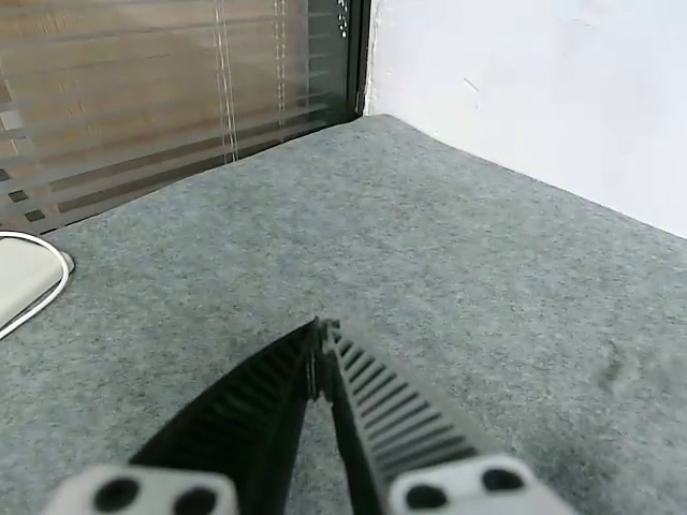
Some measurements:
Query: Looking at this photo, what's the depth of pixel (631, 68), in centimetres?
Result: That's 40.6cm.
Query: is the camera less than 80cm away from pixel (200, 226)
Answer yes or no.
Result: Yes
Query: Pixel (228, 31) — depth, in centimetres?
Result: It's 48.5cm away.
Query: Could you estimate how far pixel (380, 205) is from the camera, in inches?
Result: I'd estimate 17.8in.
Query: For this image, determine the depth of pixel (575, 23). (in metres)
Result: Estimated at 0.421m.
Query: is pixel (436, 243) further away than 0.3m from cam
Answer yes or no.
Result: Yes
